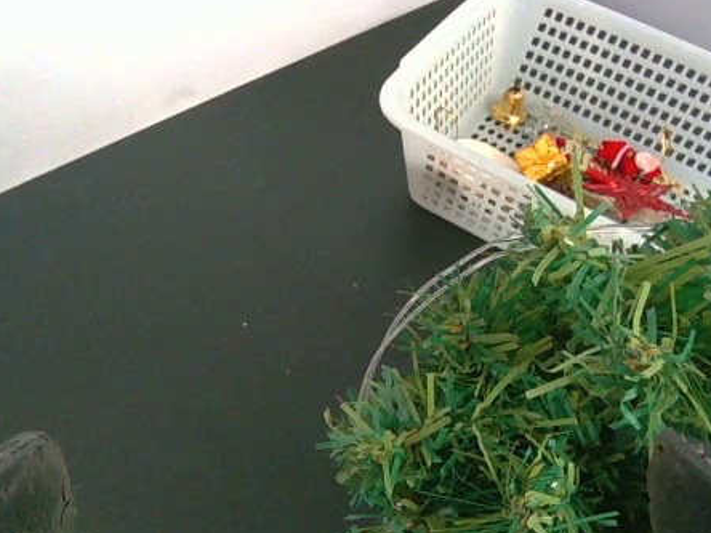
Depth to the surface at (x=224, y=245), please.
Around 46.9 centimeters
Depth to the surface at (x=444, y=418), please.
Around 15.7 centimeters
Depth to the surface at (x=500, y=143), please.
Around 57.4 centimeters
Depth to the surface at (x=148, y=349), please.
Around 41.1 centimeters
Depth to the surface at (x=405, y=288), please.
Around 46.8 centimeters
